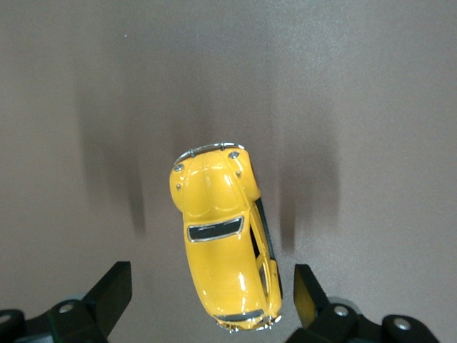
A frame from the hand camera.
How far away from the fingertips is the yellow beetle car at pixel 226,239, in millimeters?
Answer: Around 42 mm, I'd say.
